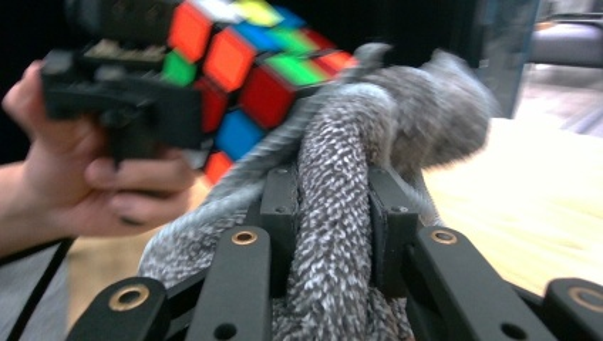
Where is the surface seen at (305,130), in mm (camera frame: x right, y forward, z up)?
(1, 95, 12)

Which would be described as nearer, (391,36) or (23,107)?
(23,107)

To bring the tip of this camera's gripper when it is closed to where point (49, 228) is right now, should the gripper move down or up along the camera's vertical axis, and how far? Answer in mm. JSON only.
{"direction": "down", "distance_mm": 34}

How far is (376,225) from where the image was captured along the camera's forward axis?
0.08 meters

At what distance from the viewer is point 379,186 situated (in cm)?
8.5

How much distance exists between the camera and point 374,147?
97 millimetres

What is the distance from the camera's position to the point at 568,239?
10.02 inches

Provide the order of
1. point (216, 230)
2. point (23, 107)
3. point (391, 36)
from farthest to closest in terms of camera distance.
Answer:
point (391, 36), point (23, 107), point (216, 230)

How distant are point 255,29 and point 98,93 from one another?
69 mm

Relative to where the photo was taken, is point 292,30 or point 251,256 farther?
point 292,30

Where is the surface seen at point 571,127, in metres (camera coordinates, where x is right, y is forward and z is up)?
(1.573, 1.785, 0.251)

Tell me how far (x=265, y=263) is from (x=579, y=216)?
338 mm

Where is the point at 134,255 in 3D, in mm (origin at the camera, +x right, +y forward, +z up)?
(-155, 287, -79)

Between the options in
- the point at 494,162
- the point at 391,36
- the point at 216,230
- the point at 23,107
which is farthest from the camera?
the point at 391,36

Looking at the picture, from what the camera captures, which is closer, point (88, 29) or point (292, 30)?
point (292, 30)

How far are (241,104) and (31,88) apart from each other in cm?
11.7

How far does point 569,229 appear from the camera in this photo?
0.26 metres

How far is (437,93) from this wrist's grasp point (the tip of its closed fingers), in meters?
0.06

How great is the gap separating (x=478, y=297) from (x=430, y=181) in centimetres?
31.9

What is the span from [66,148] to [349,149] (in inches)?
6.32

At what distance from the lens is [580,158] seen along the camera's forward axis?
0.36 m

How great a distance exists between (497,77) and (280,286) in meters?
1.89

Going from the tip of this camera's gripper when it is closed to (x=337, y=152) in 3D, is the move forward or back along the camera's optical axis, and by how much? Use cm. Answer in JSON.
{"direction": "back", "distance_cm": 2.7}

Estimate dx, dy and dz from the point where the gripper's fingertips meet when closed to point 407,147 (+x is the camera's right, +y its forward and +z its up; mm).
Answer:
(33, 8, 16)

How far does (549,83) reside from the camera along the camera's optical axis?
8.420 feet

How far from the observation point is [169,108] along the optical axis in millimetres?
107

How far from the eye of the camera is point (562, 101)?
2.17 meters
